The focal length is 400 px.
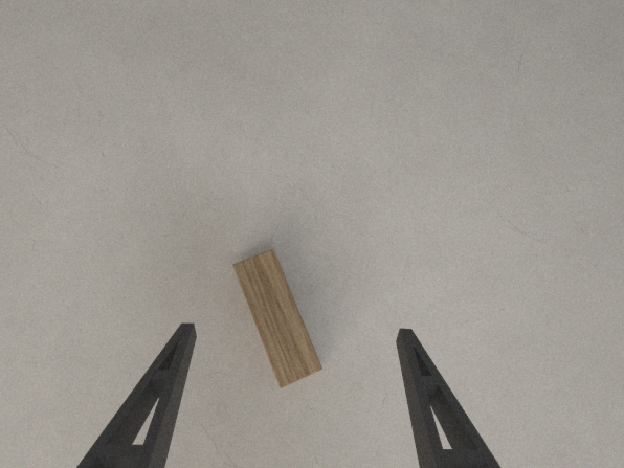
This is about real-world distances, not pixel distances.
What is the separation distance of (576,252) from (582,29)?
241 millimetres

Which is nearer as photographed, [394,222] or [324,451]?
[324,451]

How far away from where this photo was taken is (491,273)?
1.113 feet

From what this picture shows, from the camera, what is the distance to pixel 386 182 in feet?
1.157

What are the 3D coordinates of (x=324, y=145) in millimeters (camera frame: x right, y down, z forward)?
(11, -80, 357)

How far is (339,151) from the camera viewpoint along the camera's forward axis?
0.357 m

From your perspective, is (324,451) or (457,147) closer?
(324,451)

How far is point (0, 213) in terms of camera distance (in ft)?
1.048

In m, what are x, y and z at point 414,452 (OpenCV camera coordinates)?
(0.077, 0.166, 0.299)

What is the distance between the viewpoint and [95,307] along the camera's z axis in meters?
0.307

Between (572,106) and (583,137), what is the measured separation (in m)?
0.034

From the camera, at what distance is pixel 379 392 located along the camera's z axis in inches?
12.14

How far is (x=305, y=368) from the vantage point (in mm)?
290

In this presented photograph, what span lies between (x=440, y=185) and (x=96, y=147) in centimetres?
30.2

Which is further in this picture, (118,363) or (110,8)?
(110,8)

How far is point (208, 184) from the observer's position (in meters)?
0.339

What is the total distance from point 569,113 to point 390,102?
17.7cm
